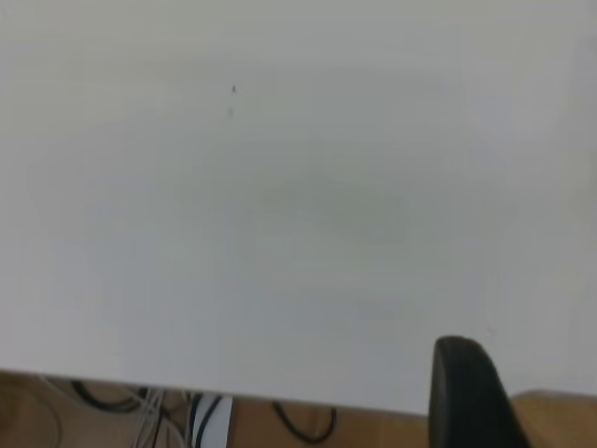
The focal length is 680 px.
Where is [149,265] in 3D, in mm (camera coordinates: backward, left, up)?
(-491, 107, -30)

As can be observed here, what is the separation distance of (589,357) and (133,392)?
1047 mm

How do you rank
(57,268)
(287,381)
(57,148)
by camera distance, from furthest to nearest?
(57,148) → (57,268) → (287,381)

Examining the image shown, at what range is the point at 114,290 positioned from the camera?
0.485m

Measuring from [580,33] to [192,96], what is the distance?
0.314 meters

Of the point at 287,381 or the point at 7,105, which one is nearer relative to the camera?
the point at 287,381

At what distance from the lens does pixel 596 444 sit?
124.9cm

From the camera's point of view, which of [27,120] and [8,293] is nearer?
[8,293]

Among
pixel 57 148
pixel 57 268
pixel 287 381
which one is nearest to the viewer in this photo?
pixel 287 381

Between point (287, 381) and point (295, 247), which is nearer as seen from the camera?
point (287, 381)

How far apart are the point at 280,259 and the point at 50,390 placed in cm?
102.2

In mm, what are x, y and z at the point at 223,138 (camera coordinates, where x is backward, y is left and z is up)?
(-526, 58, 66)

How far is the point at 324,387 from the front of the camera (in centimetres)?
45.7

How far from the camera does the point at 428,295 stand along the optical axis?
47.7 centimetres

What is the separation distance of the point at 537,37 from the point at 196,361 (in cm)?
36.7

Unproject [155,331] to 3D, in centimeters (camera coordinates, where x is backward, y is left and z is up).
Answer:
(-47.4, 9.9, -7.5)

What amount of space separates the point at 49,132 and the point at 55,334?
0.160 meters

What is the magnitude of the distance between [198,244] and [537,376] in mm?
250

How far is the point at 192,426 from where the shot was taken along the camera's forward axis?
1287mm

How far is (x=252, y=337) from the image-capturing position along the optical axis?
47.0cm

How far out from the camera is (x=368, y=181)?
0.510 meters

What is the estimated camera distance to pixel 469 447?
0.087m

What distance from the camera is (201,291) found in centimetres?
48.3
